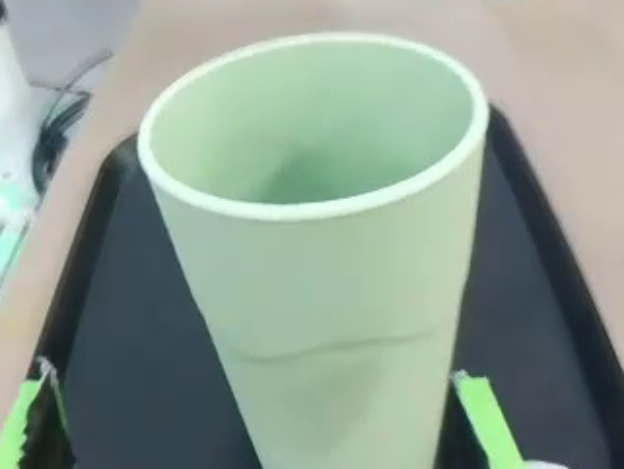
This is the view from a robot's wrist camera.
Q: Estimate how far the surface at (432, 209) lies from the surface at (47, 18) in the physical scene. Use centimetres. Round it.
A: 339 cm
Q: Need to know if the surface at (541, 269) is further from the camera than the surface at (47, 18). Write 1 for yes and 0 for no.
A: 0
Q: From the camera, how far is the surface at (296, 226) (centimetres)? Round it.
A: 14 cm
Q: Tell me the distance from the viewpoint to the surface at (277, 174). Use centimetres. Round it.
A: 22 cm
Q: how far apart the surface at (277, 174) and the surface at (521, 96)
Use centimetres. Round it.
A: 32 cm
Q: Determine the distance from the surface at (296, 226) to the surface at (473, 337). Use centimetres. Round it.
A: 20 cm
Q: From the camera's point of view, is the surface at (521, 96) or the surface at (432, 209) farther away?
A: the surface at (521, 96)
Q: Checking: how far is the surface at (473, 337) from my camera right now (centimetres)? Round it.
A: 32 cm
